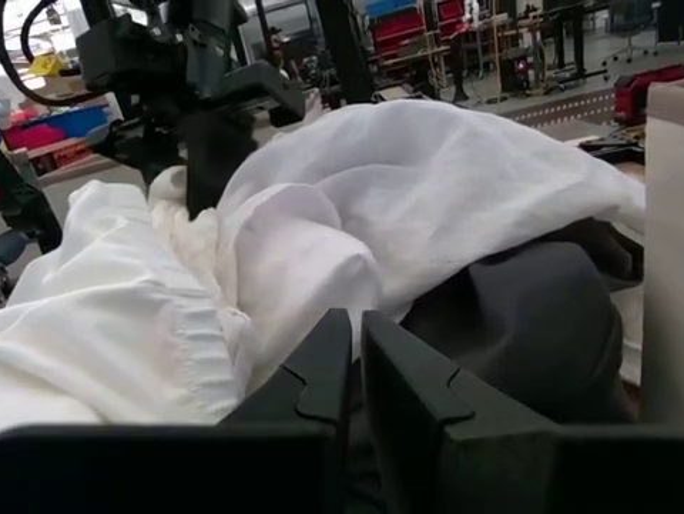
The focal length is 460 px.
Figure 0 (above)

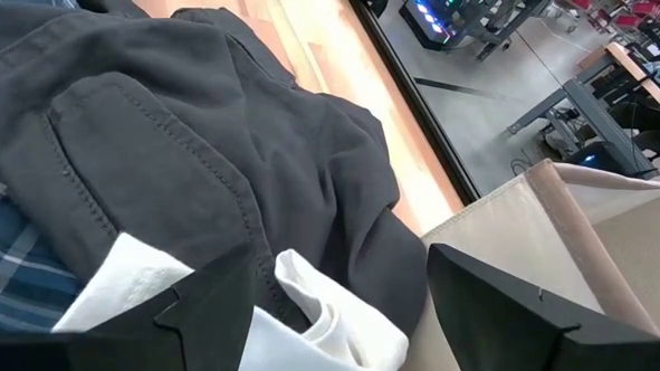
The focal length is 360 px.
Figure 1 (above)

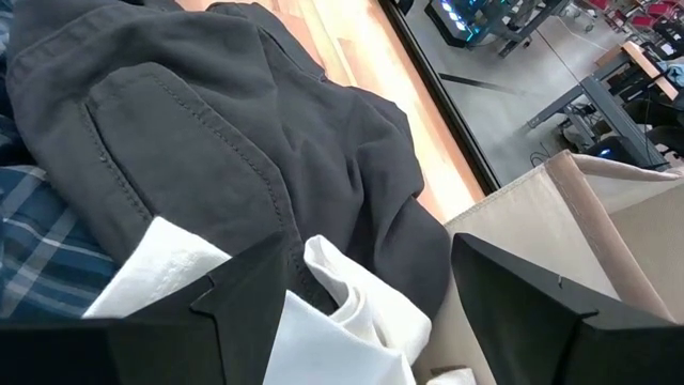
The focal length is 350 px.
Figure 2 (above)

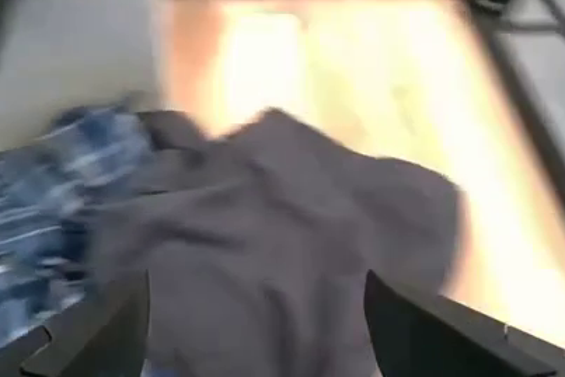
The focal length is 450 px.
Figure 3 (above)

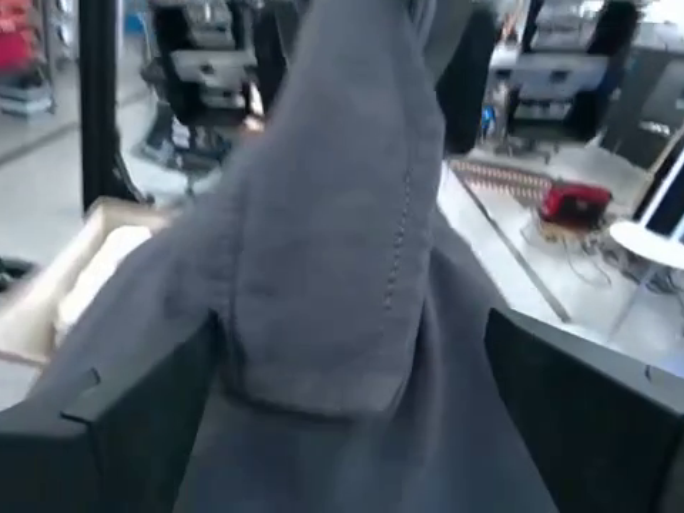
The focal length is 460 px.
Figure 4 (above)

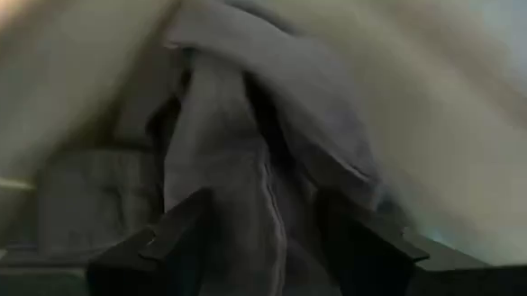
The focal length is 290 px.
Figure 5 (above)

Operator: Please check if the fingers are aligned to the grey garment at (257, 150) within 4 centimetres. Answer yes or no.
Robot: yes
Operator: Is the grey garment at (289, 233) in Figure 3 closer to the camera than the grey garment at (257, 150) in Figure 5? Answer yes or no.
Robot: no
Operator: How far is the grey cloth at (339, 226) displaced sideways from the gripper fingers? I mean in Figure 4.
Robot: left: 0.4 centimetres
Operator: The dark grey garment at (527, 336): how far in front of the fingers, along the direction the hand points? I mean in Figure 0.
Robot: approximately 5.4 centimetres
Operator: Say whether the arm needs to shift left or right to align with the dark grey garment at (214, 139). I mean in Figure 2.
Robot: left
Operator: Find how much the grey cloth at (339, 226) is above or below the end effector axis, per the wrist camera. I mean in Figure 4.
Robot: up: 2.7 centimetres
